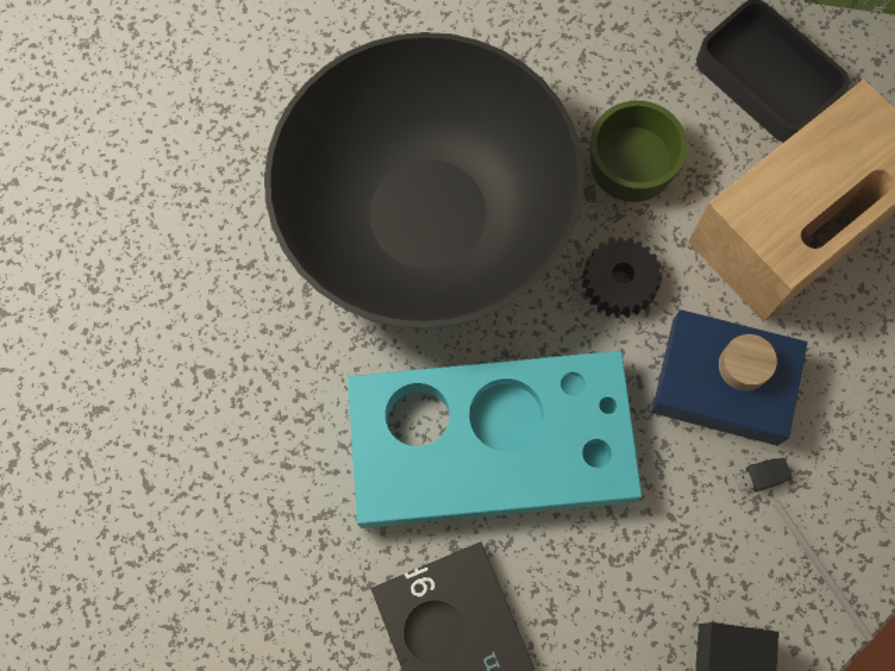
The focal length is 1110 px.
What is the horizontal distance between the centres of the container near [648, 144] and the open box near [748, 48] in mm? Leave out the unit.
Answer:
90
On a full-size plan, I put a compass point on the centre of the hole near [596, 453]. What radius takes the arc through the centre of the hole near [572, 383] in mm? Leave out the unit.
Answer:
35
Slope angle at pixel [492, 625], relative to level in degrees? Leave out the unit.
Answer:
0
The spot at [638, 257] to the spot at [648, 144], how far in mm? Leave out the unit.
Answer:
69
